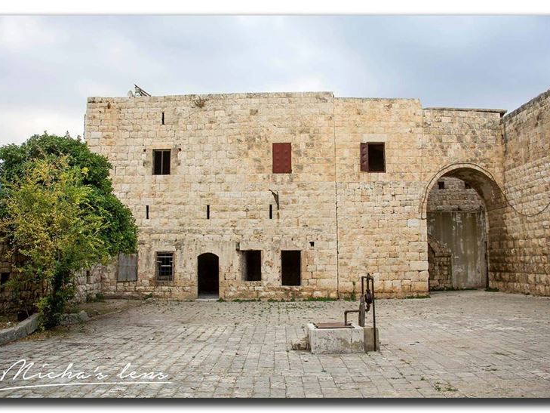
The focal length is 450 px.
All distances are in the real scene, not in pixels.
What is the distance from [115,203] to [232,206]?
563 centimetres

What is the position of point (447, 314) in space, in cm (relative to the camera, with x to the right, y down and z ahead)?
(471, 294, 1217)

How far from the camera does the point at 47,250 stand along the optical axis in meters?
9.12

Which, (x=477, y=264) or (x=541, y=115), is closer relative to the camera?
(x=541, y=115)

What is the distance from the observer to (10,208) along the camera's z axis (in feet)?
30.2

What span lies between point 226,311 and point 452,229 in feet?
43.8

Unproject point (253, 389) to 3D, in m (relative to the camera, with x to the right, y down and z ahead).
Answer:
(-0.25, 2.16, 5.24)

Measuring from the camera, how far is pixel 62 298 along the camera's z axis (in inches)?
380

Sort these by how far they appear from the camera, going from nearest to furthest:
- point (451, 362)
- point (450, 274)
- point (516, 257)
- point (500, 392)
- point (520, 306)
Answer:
1. point (500, 392)
2. point (451, 362)
3. point (520, 306)
4. point (516, 257)
5. point (450, 274)

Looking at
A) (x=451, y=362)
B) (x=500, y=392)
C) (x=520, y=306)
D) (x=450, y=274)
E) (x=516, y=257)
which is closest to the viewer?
(x=500, y=392)

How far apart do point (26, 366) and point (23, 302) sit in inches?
194

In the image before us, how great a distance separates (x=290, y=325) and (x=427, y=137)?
32.7 feet

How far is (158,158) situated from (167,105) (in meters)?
2.12

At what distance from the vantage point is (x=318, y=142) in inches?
666

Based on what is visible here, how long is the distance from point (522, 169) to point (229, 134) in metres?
10.7

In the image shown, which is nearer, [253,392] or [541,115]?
[253,392]

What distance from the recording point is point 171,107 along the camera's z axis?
17.4m

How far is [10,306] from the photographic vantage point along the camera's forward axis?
10.5 meters

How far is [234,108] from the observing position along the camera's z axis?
17.1 m

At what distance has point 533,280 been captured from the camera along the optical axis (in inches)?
600

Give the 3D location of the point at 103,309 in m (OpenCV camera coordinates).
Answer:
(-5.31, 3.20, 13.78)

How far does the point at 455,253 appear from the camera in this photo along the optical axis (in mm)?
21803

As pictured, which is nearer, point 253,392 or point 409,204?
point 253,392
